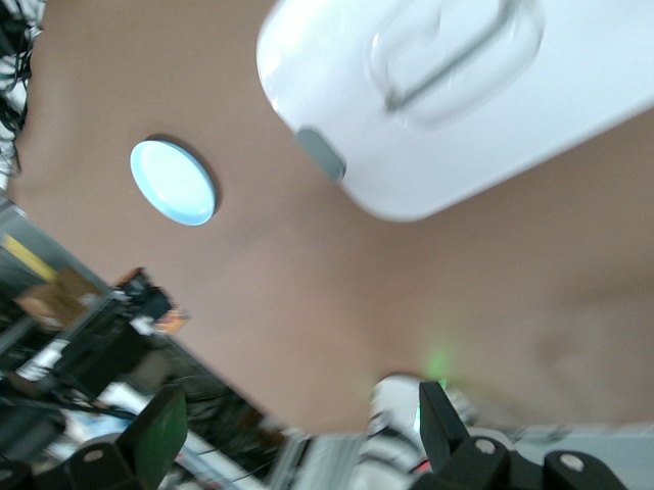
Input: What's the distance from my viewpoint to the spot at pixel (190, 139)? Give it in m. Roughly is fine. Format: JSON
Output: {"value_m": 0.68}
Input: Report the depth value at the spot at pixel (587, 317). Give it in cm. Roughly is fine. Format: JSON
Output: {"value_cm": 61}
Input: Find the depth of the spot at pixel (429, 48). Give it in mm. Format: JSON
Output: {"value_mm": 308}
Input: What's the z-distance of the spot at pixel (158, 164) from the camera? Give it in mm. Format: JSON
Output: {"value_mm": 752}
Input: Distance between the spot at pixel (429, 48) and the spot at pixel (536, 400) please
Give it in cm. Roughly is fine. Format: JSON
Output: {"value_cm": 75}
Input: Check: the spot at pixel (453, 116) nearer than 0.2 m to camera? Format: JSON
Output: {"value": false}
